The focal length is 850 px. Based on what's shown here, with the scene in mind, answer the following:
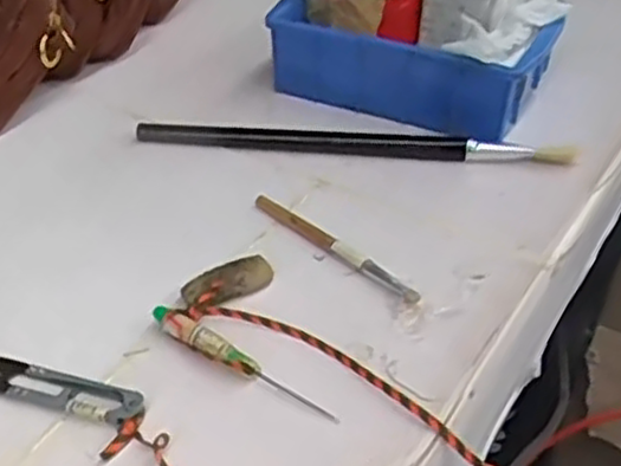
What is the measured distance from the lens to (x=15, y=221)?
543 mm

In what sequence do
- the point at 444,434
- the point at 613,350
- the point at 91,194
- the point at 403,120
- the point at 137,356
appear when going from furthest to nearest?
the point at 613,350 > the point at 403,120 > the point at 91,194 > the point at 137,356 > the point at 444,434

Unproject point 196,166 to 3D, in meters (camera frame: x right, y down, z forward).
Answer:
(-0.078, -0.046, 0.579)

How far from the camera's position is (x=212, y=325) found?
0.442 meters

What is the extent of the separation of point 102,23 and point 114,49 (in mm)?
30

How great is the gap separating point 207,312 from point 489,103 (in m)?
0.258

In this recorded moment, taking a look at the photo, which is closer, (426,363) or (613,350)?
(426,363)

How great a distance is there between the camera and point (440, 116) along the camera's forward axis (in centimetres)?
61.7

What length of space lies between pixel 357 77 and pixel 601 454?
2.294 feet

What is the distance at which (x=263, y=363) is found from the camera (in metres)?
0.422

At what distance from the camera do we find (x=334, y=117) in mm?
649

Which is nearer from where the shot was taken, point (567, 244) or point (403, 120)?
point (567, 244)

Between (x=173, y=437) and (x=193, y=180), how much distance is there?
8.76 inches

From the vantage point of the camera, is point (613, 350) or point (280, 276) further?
point (613, 350)

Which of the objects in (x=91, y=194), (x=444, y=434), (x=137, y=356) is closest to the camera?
(x=444, y=434)

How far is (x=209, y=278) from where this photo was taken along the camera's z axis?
468 mm

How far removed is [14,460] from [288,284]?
0.171 m

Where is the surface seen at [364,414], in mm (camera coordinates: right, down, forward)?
(26, 86, 404)

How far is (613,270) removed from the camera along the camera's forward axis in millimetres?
981

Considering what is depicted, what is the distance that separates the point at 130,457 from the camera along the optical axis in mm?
386

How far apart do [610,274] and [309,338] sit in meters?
0.645

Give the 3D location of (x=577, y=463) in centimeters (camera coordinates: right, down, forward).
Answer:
(34.3, 29.6, 110.3)

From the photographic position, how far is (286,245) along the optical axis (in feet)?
1.647
